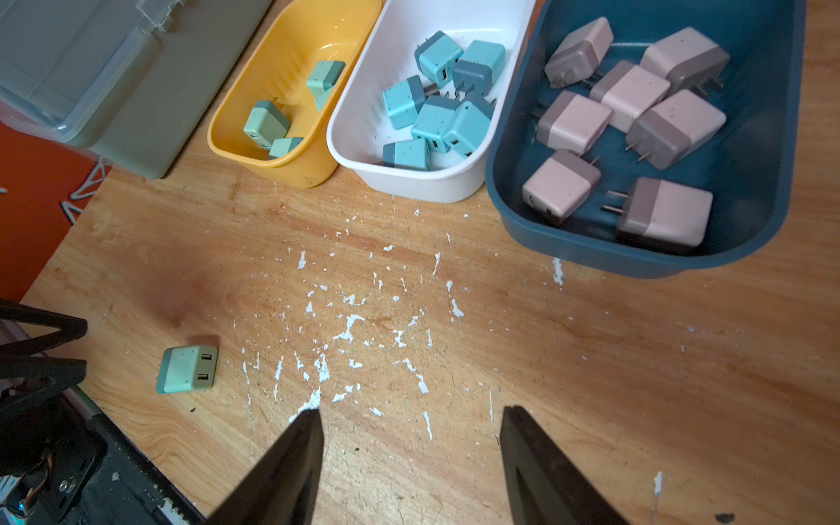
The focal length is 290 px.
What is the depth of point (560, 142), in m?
0.260
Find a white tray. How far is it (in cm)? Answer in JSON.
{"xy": [494, 20], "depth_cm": 32.9}
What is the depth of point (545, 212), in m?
0.247
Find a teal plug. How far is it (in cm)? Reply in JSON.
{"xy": [439, 51], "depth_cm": 33.1}
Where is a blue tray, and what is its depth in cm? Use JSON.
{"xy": [742, 166], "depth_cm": 19.0}
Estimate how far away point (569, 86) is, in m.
0.292
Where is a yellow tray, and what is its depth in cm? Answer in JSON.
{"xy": [319, 29], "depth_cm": 43.1}
